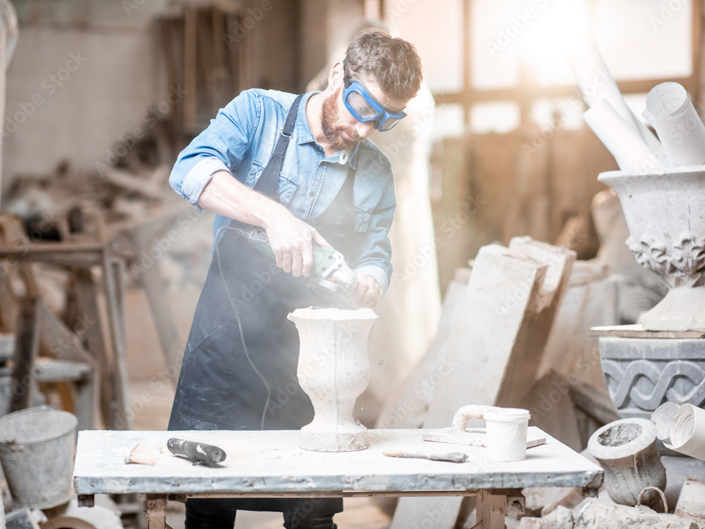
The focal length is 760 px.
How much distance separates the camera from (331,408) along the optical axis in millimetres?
2152

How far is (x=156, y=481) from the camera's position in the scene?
5.92 feet

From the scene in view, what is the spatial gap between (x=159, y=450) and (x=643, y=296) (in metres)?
4.72

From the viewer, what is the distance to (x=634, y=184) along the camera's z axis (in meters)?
3.02

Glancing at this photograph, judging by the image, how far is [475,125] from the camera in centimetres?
875

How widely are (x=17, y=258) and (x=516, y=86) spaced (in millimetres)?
5905

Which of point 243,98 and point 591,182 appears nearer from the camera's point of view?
point 243,98

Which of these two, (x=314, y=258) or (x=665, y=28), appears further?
(x=665, y=28)

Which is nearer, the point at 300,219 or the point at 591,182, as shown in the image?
the point at 300,219

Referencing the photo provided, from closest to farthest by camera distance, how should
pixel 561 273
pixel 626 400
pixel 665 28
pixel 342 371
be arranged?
pixel 342 371 → pixel 626 400 → pixel 561 273 → pixel 665 28

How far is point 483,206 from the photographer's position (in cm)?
872

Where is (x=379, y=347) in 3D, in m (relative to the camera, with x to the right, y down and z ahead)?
(0.20, 0.62, 5.71)

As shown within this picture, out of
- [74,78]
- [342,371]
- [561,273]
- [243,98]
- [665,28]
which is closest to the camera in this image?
[342,371]

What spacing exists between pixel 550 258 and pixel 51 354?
3.93m

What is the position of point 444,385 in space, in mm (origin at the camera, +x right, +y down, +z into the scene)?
(468, 618, 3885)

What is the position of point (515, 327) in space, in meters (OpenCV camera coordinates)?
(0.77, 0.30, 3.61)

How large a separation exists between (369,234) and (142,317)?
6.42 meters

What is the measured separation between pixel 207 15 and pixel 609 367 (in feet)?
27.3

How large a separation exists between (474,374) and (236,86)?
713 cm

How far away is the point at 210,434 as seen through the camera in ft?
7.61

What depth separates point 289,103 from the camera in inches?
101

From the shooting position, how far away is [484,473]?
190cm

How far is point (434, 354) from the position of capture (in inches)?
180
